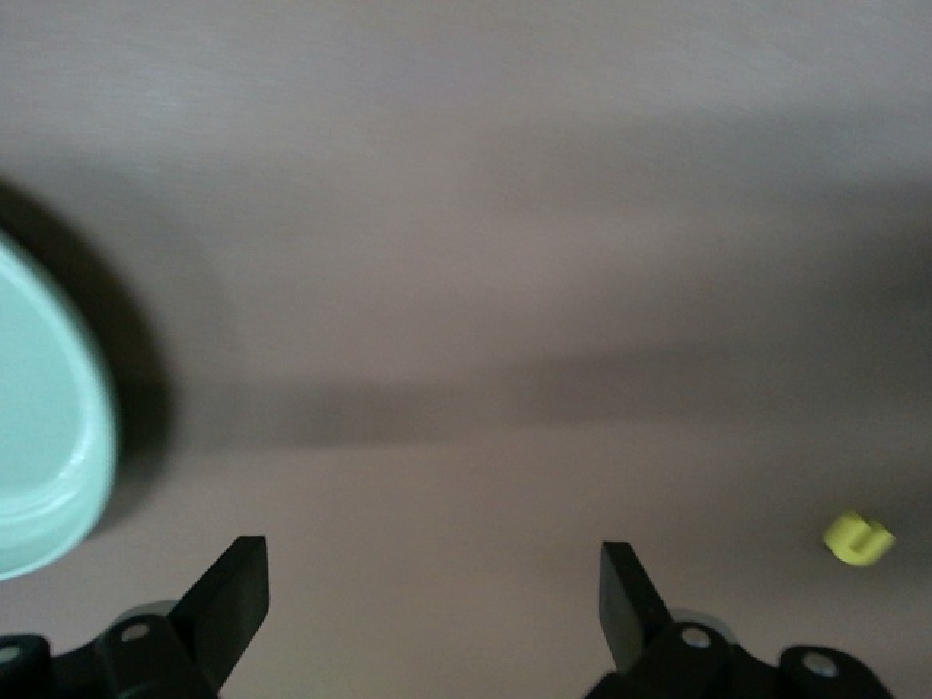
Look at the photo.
Tell me how wide the yellow letter is. 29 mm
Estimate how far from the lens the yellow letter is. 277 mm
